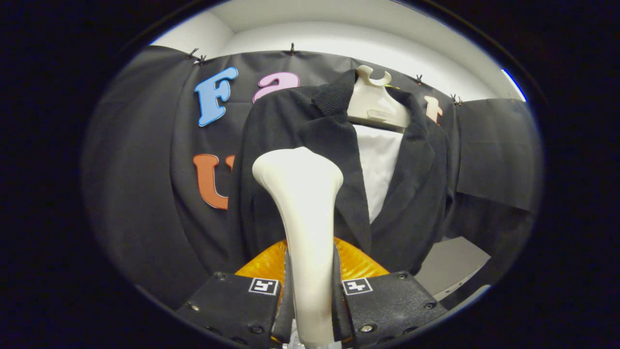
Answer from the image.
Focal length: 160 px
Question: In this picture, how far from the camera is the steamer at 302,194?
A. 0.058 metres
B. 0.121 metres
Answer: B

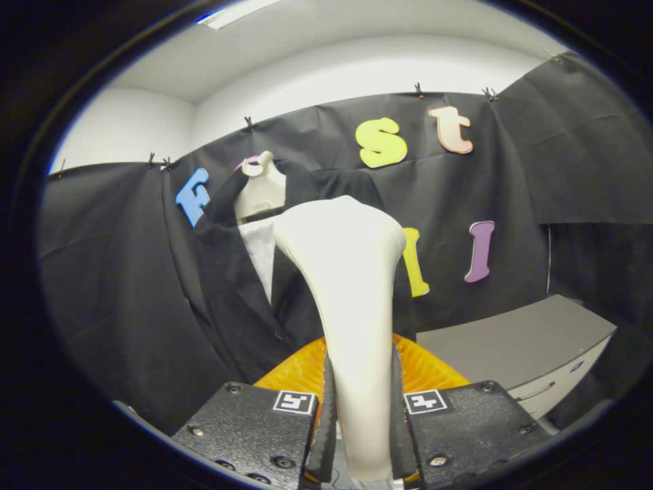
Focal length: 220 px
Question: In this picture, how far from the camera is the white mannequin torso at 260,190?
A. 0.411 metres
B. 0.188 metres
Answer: A

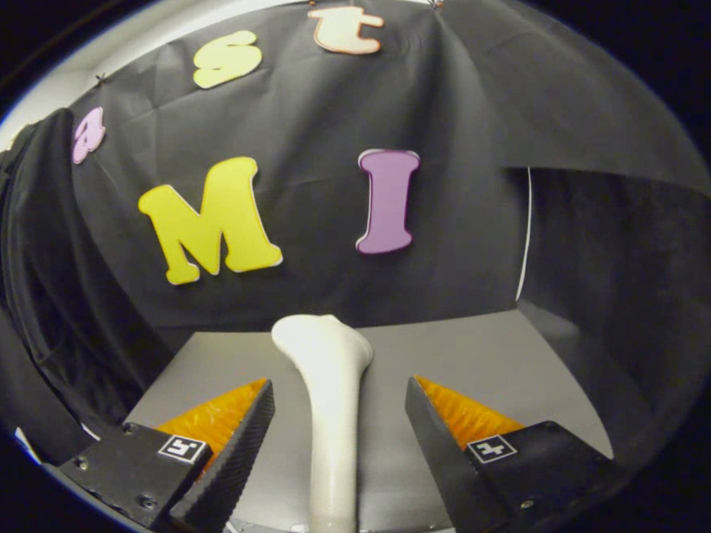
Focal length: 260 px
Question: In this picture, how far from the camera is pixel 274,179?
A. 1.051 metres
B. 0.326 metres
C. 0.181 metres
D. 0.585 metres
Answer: D

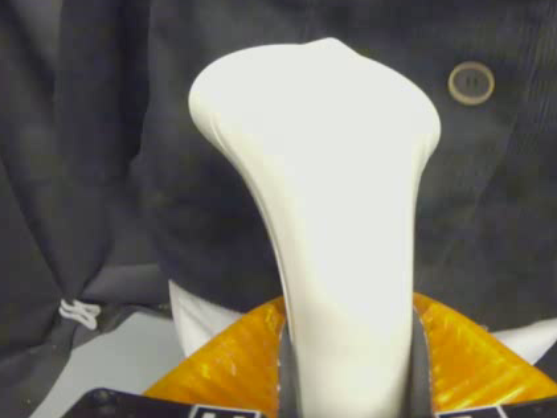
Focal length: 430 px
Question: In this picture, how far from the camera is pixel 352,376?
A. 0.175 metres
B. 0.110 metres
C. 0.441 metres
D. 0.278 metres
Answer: B

